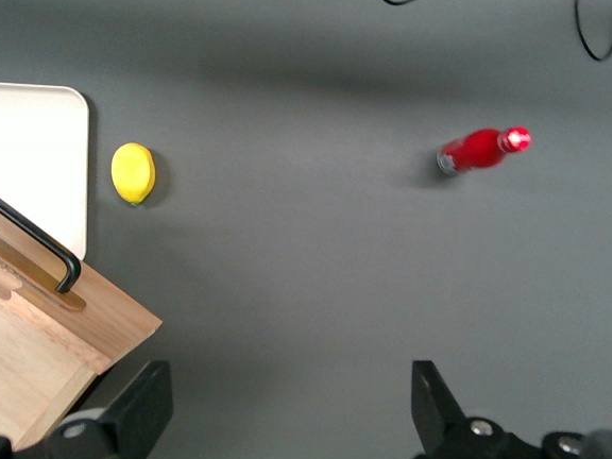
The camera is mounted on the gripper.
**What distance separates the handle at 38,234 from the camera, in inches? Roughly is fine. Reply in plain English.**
Relative to the camera, the handle at 38,234 sits at a depth of 14 inches.

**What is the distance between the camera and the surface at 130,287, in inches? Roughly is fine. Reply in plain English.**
The distance between the lens and the surface at 130,287 is 25 inches.

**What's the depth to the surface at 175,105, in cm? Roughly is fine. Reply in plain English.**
The distance between the lens and the surface at 175,105 is 62 centimetres.

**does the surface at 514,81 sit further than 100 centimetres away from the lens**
no

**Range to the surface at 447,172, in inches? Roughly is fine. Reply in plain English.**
Relative to the camera, the surface at 447,172 sits at a depth of 25 inches.

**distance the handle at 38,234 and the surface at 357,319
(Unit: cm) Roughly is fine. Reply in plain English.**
Measured in 3D, the distance from the handle at 38,234 to the surface at 357,319 is 45 centimetres.

